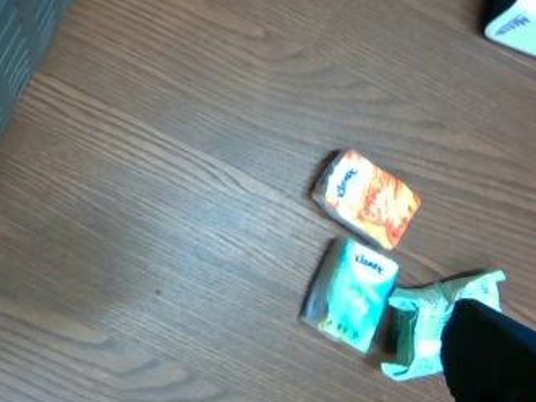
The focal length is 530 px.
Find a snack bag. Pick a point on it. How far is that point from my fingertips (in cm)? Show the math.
Where the fingertips would meet: pixel (188, 321), depth ≈ 9.5 cm
Snack bag: pixel (370, 200), depth ≈ 42.2 cm
Forward = object depth - fingertip depth = 42.2 - 9.5 = 32.7 cm
Right of the fingertips ≈ 14.2 cm
Down from the fingertips ≈ 1.9 cm
Total distance = √(forward² + right² + down²) = √(32.7² + 14.2² + 1.9²) = 35.7 cm
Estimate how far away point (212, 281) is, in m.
0.421
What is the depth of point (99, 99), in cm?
42.9
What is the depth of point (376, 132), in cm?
46.3
